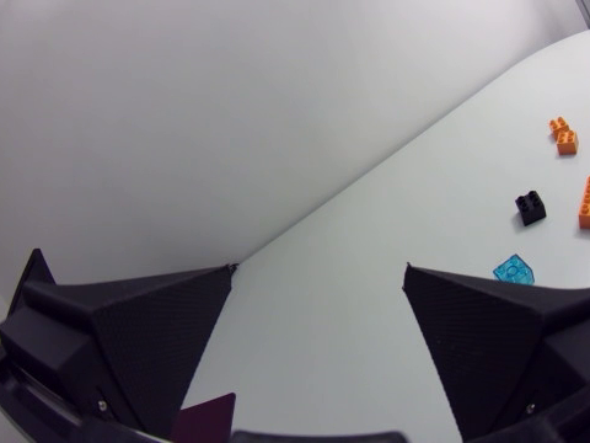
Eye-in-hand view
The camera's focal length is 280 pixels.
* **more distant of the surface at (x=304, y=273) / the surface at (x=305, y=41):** The surface at (x=305, y=41).
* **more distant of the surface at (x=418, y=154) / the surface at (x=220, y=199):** The surface at (x=220, y=199).
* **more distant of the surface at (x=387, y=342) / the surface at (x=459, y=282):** The surface at (x=387, y=342).
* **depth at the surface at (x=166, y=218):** 83.7 cm.
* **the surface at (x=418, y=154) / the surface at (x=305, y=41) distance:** 42.4 cm.
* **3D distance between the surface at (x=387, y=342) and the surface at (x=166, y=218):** 77.5 cm.
